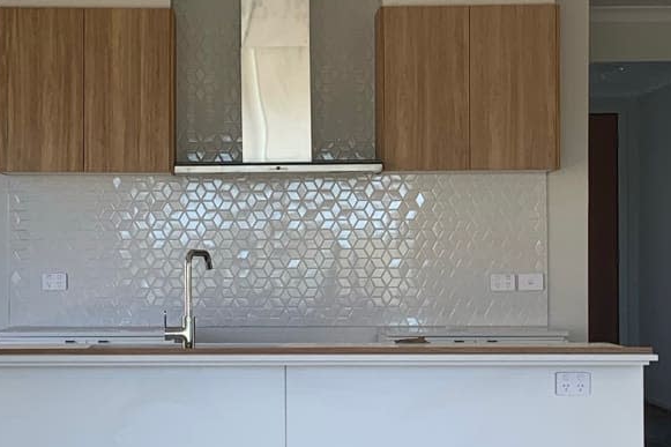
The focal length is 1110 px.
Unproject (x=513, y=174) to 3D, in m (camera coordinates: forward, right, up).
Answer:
(6.03, 0.97, 0.26)

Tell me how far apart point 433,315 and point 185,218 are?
1.45 m

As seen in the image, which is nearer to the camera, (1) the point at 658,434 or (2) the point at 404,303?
(2) the point at 404,303

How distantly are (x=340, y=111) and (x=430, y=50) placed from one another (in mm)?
629

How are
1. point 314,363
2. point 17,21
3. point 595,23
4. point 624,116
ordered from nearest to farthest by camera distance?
point 314,363
point 17,21
point 595,23
point 624,116

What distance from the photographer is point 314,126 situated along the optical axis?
606 centimetres

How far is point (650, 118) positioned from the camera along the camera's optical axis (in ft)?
33.3

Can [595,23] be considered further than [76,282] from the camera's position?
Yes

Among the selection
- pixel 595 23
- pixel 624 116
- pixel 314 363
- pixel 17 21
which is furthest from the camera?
pixel 624 116

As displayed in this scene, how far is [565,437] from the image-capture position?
4073 mm

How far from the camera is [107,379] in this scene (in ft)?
13.3

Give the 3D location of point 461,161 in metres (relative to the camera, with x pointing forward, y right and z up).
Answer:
(5.74, 0.65, 0.32)

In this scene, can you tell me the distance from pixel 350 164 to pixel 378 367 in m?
1.85

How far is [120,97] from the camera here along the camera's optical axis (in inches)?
225

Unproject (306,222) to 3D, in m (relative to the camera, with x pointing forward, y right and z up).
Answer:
(6.05, -0.16, 0.01)

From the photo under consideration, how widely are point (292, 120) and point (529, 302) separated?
1607 mm

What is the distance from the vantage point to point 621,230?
1074cm

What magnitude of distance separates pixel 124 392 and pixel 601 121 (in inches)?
300

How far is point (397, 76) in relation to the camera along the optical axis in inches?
226

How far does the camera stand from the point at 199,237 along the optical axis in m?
6.04

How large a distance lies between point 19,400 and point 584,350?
207cm

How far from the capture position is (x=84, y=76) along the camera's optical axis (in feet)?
18.7

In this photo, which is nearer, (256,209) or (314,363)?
(314,363)
